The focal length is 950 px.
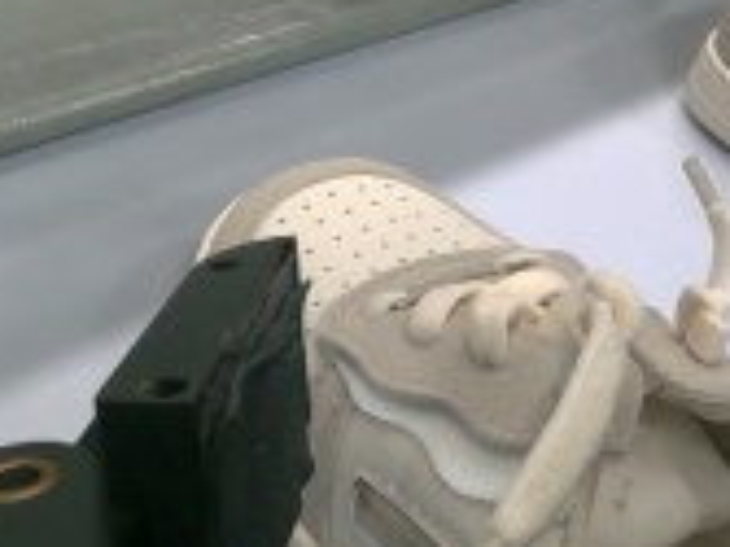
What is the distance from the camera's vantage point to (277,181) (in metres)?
0.198

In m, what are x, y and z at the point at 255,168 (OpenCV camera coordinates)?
(-0.027, -0.026, 0.248)

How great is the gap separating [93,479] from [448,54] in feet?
0.798

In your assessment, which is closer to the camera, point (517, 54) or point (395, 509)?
point (395, 509)

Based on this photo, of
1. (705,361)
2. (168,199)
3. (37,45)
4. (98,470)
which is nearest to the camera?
(98,470)

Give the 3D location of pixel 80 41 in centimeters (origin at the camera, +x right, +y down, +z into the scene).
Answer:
(-7.4, -6.1, 26.5)

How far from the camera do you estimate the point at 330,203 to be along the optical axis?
18.8cm

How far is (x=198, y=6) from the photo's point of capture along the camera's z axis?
28.7 cm

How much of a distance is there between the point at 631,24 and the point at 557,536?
0.259 metres

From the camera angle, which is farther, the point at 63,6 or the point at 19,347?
the point at 63,6

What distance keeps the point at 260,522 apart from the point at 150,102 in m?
0.181

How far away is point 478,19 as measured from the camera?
1.040 feet

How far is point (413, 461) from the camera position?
0.137 meters

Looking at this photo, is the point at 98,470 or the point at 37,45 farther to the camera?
the point at 37,45

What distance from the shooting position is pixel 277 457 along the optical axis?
97mm

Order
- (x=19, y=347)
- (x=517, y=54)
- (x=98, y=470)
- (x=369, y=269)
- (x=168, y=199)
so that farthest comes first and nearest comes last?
(x=517, y=54)
(x=168, y=199)
(x=19, y=347)
(x=369, y=269)
(x=98, y=470)

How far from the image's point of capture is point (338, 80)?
0.914 ft

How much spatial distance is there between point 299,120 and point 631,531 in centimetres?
15.7

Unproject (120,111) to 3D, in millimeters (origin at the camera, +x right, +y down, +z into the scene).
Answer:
(-60, -40, 249)

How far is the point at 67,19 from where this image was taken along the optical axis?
27.1cm

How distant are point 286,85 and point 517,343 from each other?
0.513 ft

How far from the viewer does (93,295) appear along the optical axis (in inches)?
8.32
